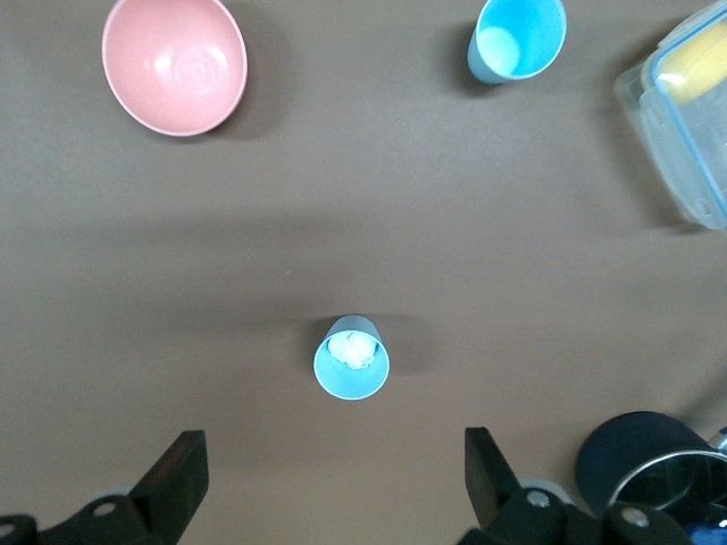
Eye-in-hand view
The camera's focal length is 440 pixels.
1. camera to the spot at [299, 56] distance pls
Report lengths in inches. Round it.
about 18 in
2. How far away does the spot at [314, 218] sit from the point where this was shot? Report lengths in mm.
about 489 mm
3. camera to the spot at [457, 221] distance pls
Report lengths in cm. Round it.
about 49 cm
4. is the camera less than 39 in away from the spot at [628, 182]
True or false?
true
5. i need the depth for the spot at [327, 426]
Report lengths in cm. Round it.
about 55 cm
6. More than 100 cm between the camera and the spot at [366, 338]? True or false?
false
